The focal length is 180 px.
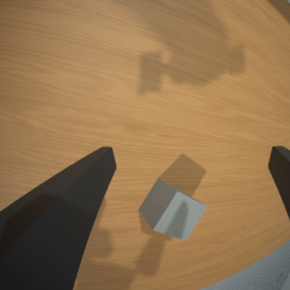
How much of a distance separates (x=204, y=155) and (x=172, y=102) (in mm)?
100

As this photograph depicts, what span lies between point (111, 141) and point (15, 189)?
148 mm

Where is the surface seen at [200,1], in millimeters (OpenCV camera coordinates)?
(82, -249, 236)

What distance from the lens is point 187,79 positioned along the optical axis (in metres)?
0.250

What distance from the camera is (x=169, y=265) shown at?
28.7 centimetres

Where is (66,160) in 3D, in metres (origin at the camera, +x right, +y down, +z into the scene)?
(-0.098, 0.021, 0.213)

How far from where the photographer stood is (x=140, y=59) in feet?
0.736

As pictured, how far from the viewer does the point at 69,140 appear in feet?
0.694

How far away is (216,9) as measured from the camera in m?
0.248

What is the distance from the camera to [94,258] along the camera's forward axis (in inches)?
9.42

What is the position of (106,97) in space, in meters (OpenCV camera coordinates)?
(-0.050, -0.057, 0.218)

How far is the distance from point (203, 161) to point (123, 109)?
14.9 centimetres

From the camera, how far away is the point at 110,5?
197mm

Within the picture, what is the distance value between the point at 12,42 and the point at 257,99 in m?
0.426

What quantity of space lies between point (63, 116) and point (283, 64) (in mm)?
495

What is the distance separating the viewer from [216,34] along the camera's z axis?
0.840 feet

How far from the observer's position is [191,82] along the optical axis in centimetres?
25.3
